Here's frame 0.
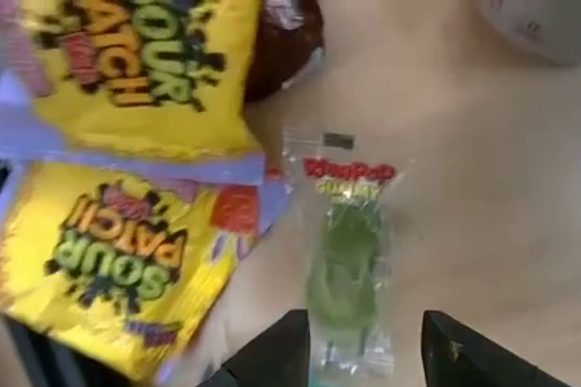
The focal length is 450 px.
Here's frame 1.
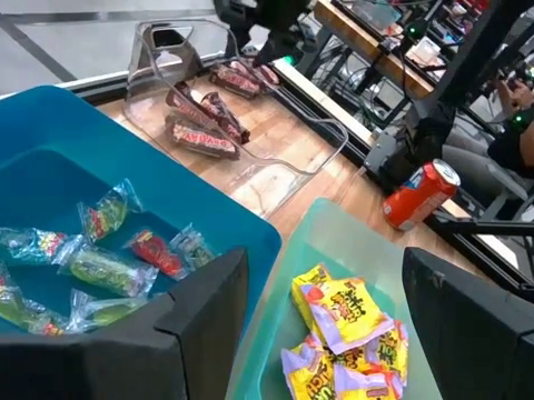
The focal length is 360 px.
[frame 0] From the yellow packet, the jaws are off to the right as seen in the photo.
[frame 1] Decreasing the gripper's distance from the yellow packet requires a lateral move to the right.
